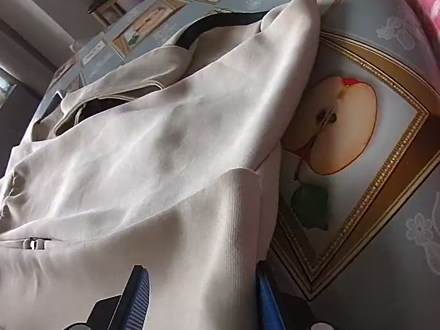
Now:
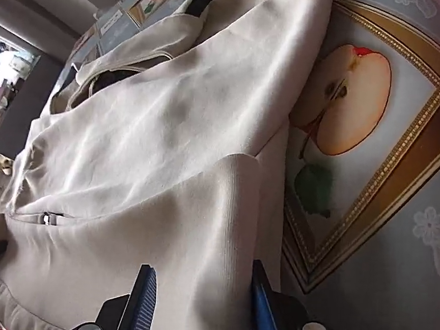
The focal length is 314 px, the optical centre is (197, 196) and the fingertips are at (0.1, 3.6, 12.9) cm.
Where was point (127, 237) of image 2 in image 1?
[125, 256]
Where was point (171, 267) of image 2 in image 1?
[175, 280]
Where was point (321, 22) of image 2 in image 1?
[310, 55]
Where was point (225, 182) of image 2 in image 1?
[228, 193]
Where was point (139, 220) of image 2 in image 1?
[139, 239]
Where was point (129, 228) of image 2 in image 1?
[128, 247]
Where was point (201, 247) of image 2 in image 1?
[207, 255]
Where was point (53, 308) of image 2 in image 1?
out of view
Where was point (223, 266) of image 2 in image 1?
[230, 271]
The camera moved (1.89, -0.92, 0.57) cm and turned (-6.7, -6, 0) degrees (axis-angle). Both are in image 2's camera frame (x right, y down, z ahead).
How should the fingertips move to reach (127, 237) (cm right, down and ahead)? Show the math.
In image 1: (125, 256)
Lens distortion: small
Without the rotation = (125, 256) rotated by (6.7, 6, 0) degrees = (160, 218)
Shift in x = 160 - 127 = 33 px
Pixels from centre = 160 - 197 = -37 px
Depth = (focal length * move right - pixels from centre * move ahead) / shift = (314 * 1.89 - (-37) * 0.57) / 33 = (593.46 - (-21.09)) / 33 = 614.55 / 33 = 18.6 cm
Right of the camera = (x - centre x) * depth / focal length = (127 - 197) * 18.6 / 314 = -4.1 cm
Down from the camera = (y - centre y) * depth / focal length = (237 - 196) * 18.6 / 314 = 2.4 cm
From the fingertips = (right, down, depth) - fingertips = (-4.1, 2.4, 18.6) - (0.1, 3.6, 12.9) = (-4.2, -1.2, 5.7) cm
Between the fingers? no
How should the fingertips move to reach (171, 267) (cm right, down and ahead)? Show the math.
In image 1: (175, 280)
Lens distortion: small
Without the rotation = (175, 280) rotated by (6.7, 6, 0) degrees = (208, 242)
Shift in x = 208 - 171 = 37 px
Pixels from centre = 208 - 197 = 11 px
Depth = (focal length * move right - pixels from centre * move ahead) / shift = (314 * 1.89 - 11 * 0.57) / 37 = (593.46 - 6.27) / 37 = 587.19 / 37 = 15.9 cm
Right of the camera = (x - centre x) * depth / focal length = (171 - 197) * 15.9 / 314 = -1.3 cm
Down from the camera = (y - centre y) * depth / focal length = (267 - 196) * 15.9 / 314 = 3.6 cm
From the fingertips = (right, down, depth) - fingertips = (-1.3, 3.6, 15.9) - (0.1, 3.6, 12.9) = (-1.4, 0.0, 3.0) cm
Between the fingers? no
